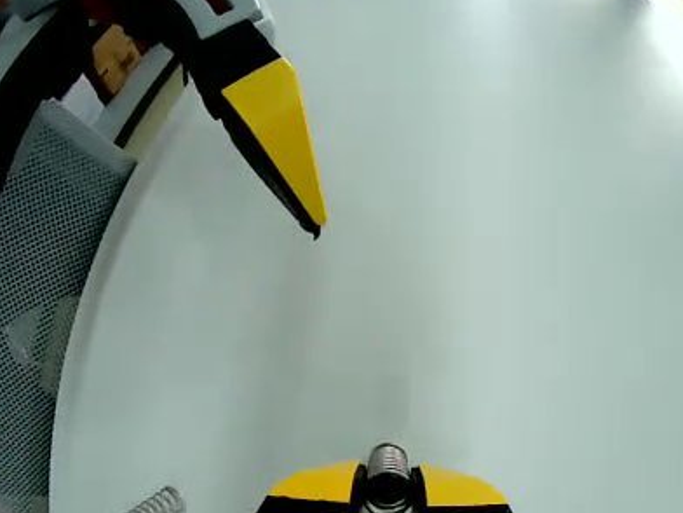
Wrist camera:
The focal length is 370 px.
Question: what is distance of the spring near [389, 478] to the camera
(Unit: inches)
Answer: 3.7

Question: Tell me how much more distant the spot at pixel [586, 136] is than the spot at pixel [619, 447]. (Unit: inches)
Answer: 2.9

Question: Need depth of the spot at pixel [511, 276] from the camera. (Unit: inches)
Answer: 6.8

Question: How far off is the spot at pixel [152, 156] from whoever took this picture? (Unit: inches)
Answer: 9.5

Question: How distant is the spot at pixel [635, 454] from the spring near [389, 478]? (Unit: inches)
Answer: 5.7

